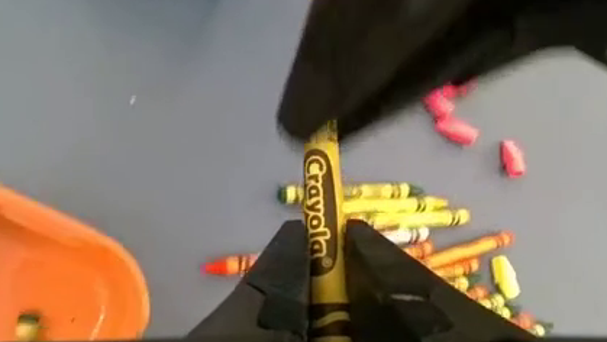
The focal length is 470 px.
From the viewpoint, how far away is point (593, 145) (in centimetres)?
36.3

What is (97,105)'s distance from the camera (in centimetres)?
23.1

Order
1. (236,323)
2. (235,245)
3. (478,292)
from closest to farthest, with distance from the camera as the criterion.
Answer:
(236,323) < (235,245) < (478,292)

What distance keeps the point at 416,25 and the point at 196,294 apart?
0.591 feet

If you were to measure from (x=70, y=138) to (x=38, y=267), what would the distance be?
0.203 ft

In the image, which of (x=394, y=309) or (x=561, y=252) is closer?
(x=394, y=309)

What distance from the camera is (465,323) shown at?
6.3 centimetres

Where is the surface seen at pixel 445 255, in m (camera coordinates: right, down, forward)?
(0.084, 0.050, 0.286)

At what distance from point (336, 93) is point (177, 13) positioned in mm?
183

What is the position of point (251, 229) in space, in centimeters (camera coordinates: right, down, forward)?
(-2.8, 3.1, 25.0)

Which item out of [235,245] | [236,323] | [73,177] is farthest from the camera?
[235,245]

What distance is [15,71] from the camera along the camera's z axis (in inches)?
8.64

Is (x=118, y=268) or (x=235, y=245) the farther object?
(x=235, y=245)

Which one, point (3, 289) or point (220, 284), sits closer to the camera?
point (3, 289)

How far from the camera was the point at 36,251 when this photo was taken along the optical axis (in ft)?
0.670

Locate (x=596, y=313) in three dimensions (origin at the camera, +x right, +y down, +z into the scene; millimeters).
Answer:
(201, 98, 333)

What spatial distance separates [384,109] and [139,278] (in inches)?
4.31

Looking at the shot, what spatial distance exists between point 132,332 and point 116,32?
15.2 cm

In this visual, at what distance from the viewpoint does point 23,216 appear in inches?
6.67

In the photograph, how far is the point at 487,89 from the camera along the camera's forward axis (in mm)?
332

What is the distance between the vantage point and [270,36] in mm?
275

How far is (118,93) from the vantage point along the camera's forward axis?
236 mm

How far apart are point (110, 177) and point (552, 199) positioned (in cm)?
28.9
